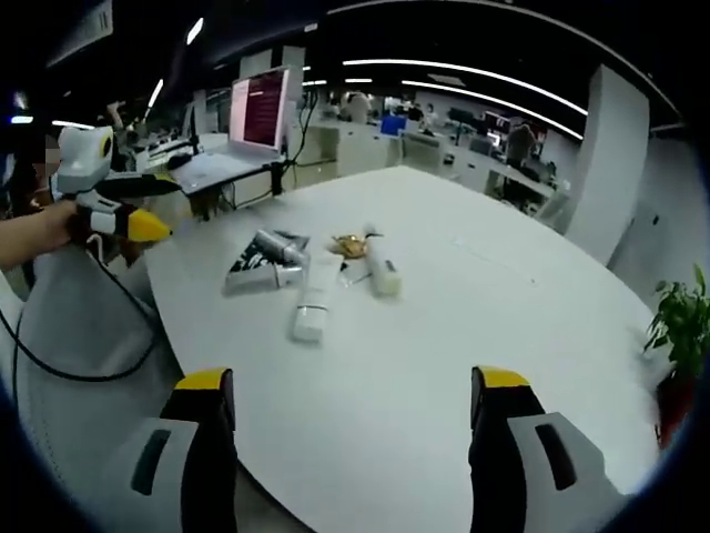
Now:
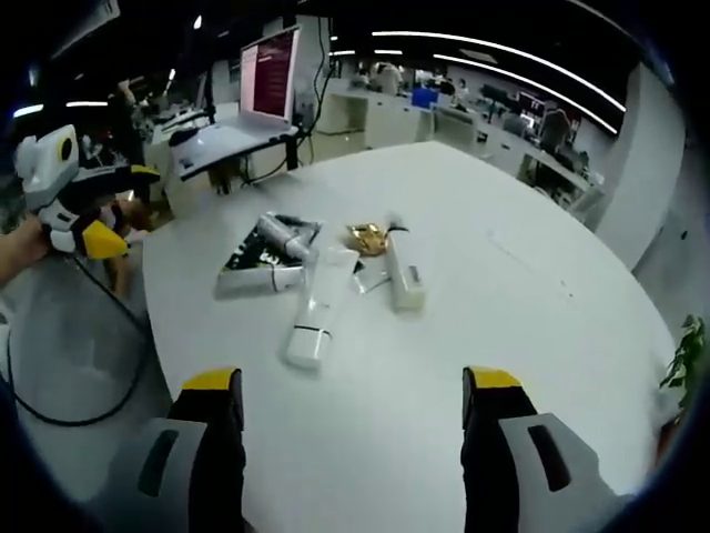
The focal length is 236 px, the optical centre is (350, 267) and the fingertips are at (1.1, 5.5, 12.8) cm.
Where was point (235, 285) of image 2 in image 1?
[242, 282]
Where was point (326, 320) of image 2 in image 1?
[324, 300]
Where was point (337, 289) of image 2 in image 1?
[329, 281]
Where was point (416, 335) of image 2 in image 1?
[396, 315]
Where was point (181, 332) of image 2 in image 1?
[192, 324]
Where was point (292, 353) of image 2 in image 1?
[299, 325]
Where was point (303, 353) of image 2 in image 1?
[309, 323]
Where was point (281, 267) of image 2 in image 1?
[281, 267]
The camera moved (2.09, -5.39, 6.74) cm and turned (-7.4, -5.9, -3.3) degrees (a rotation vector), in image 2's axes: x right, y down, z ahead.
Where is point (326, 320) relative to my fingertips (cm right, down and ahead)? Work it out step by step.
Match in image 1: (324, 300)
Lens distortion: small
Without the rotation = (324, 300) rotated by (7.4, 5.9, 3.3) degrees = (348, 268)
Parallax in y = 268 - 320 = -52 px
Pixels from centre = 268 - 267 = 1 px
Depth = (focal length · move down - pixels from centre · move ahead) / parallax = (236 · (-5.39) - 1 · 6.74) / (-52) = (-1272.04 - 6.74) / (-52) = -1278.78 / (-52) = 24.6 cm
Right of the camera = (x - centre x) · depth / focal length = (326 - 350) · 24.6 / 236 = -2.5 cm
Down from the camera = (y - centre y) · depth / focal length = (320 - 267) · 24.6 / 236 = 5.5 cm
From the fingertips = (right, down, depth) - fingertips = (-2.5, 5.5, 24.6) - (1.1, 5.5, 12.8) = (-3.6, 0.0, 11.8) cm
Between the fingers? no
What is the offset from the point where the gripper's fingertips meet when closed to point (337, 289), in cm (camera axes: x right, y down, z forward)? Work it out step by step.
Match in image 1: (329, 281)
Lens distortion: small
Without the rotation = (329, 281) rotated by (7.4, 5.9, 3.3) degrees = (353, 250)
Parallax in y = 250 - 289 = -39 px
Pixels from centre = 250 - 267 = -17 px
Depth = (focal length · move down - pixels from centre · move ahead) / parallax = (236 · (-5.39) - (-17) · 6.74) / (-39) = (-1272.04 - (-114.58)) / (-39) = -1157.46 / (-39) = 29.7 cm
Right of the camera = (x - centre x) · depth / focal length = (337 - 350) · 29.7 / 236 = -1.6 cm
Down from the camera = (y - centre y) · depth / focal length = (289 - 267) · 29.7 / 236 = 2.8 cm
From the fingertips = (right, down, depth) - fingertips = (-1.6, 2.8, 29.7) - (1.1, 5.5, 12.8) = (-2.7, -2.7, 16.9) cm
Between the fingers? no
